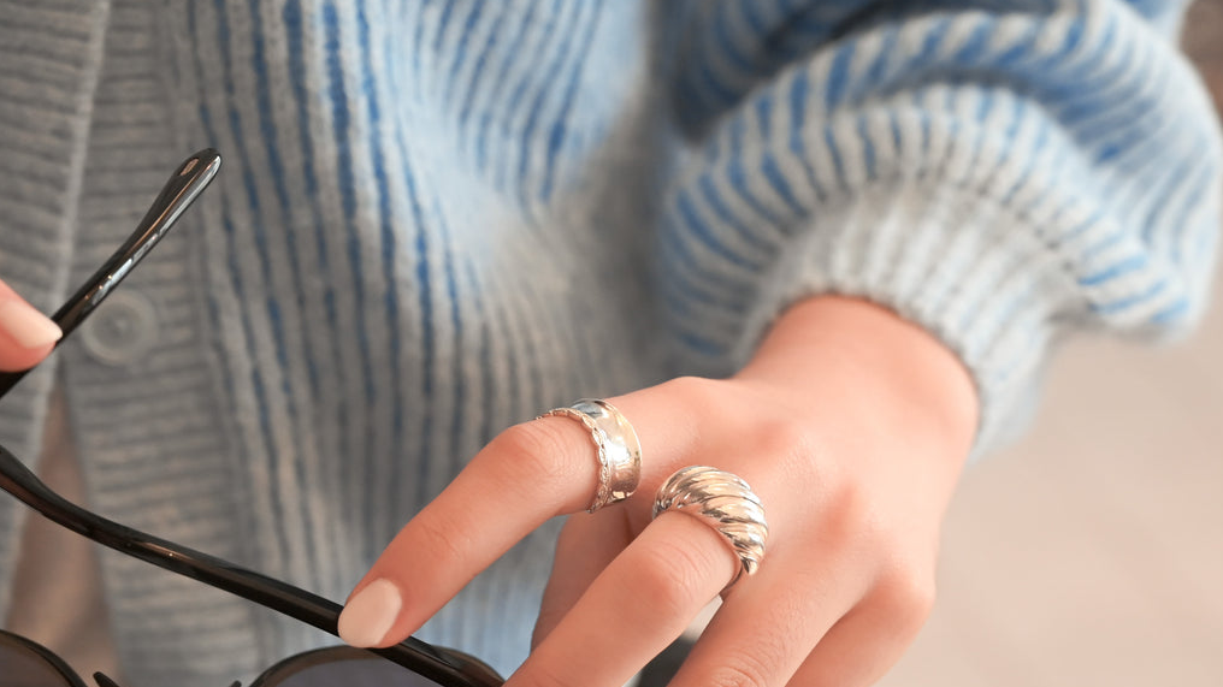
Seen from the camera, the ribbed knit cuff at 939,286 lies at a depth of 0.365 meters.
